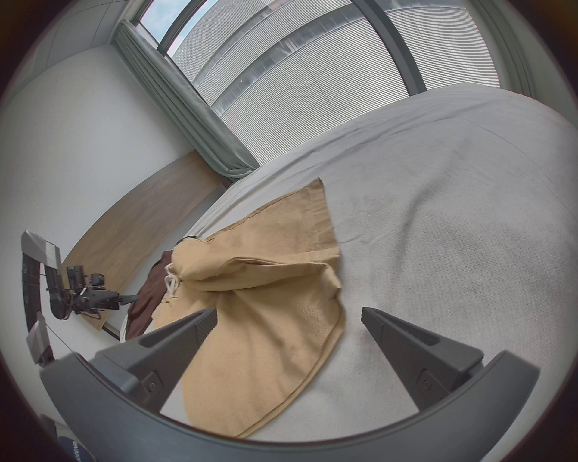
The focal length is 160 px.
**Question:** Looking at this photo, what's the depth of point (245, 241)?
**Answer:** Roughly 29.9 cm.

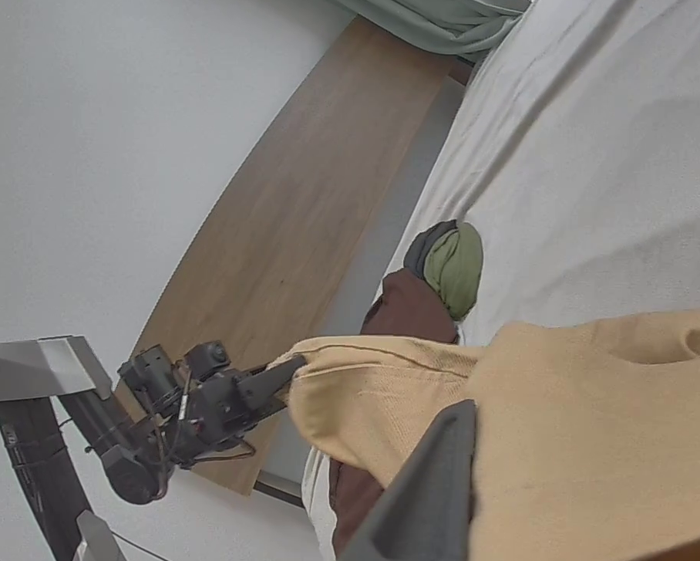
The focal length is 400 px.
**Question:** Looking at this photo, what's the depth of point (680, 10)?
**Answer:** Roughly 24.1 cm.

